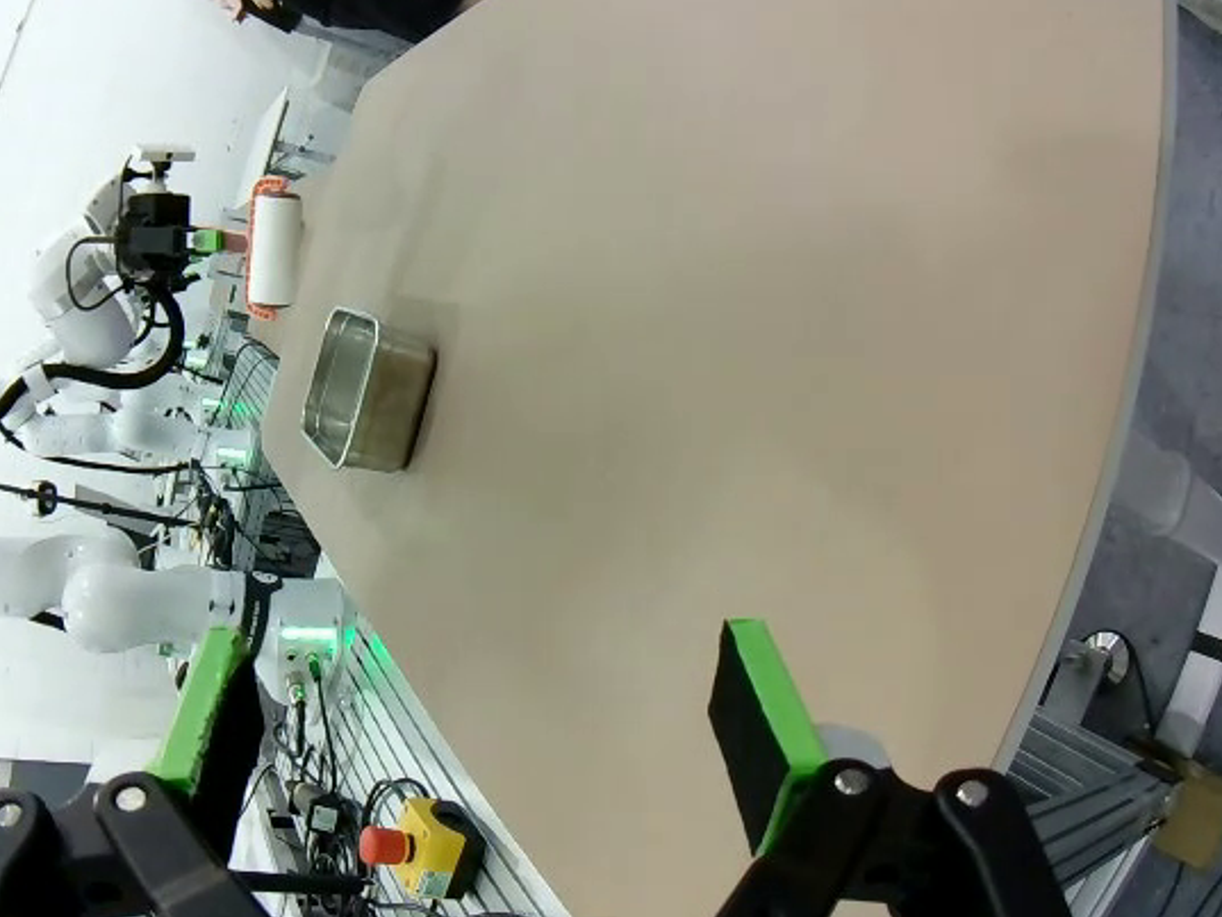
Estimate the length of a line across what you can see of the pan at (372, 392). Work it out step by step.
Actual size ≈ 11.5 cm
Edge pixels: (349, 468), (386, 325)
Apparent size = √((386 - 349)² + (468 - 325)²) = 148 px
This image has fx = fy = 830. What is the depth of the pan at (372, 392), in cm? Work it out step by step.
Distance = focal length · actual size / apparent size = 830 · 11.5 / 148 = 64.5 cm
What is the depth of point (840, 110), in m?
0.315
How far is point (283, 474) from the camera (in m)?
1.048
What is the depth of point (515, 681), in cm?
44.8
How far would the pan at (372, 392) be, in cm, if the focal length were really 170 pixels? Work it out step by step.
Distance = focal length · actual size / apparent size = 170 · 11.5 / 148 = 13.2 cm
